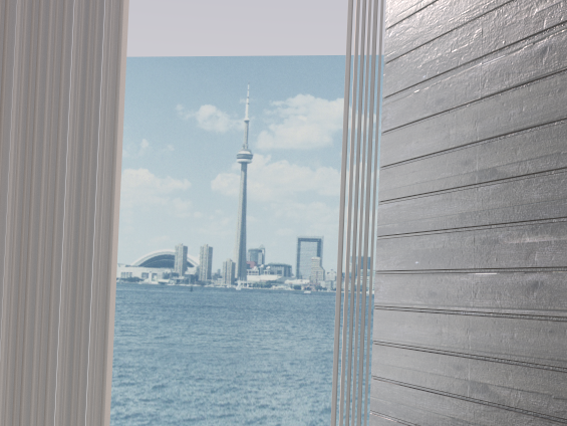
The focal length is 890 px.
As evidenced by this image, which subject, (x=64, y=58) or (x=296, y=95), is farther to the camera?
(x=296, y=95)

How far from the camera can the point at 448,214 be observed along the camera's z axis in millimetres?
2795

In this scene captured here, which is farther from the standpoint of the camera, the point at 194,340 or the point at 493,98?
the point at 194,340

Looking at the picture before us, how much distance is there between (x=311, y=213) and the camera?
32.9m

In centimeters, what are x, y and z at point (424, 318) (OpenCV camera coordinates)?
(46, 34, 288)

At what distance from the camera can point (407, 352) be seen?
296 cm

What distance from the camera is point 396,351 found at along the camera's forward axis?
3.03 metres

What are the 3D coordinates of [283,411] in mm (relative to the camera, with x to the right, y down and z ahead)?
(2, 7291, 32344)

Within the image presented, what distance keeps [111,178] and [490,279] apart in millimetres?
1533

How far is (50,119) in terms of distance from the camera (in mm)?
3321

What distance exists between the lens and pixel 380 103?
32857 millimetres

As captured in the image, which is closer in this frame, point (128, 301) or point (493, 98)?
point (493, 98)

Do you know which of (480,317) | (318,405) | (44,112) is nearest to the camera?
(480,317)

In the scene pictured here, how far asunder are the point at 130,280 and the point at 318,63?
1076 cm

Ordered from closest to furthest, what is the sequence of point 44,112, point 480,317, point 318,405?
point 480,317 → point 44,112 → point 318,405

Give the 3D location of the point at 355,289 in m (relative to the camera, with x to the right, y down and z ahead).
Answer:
(2.63, 2.80, 32.34)

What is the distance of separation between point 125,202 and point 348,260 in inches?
1222

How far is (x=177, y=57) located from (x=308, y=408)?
46.3 ft

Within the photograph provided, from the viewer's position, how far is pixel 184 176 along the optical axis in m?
33.8

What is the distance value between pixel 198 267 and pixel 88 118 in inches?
1188

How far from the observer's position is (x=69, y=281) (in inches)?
130

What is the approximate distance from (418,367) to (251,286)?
30.2 m

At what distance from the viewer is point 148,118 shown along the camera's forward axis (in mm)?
34266
